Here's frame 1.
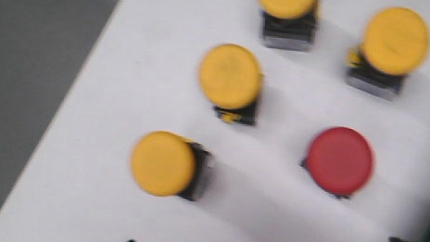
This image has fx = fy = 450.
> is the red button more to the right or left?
right
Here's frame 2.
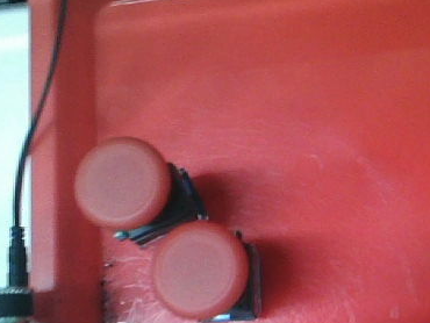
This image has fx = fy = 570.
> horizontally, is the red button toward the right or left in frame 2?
left
